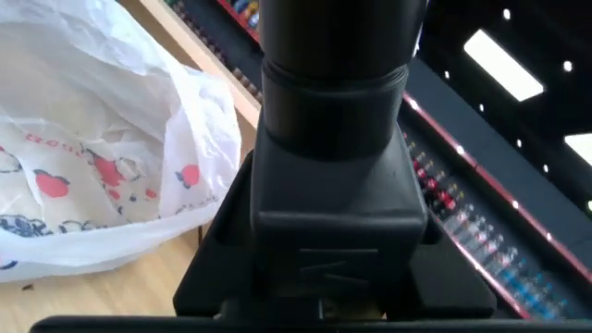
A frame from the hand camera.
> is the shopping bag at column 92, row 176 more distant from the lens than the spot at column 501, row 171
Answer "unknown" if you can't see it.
Nope.
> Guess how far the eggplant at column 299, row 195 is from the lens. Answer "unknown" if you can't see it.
unknown
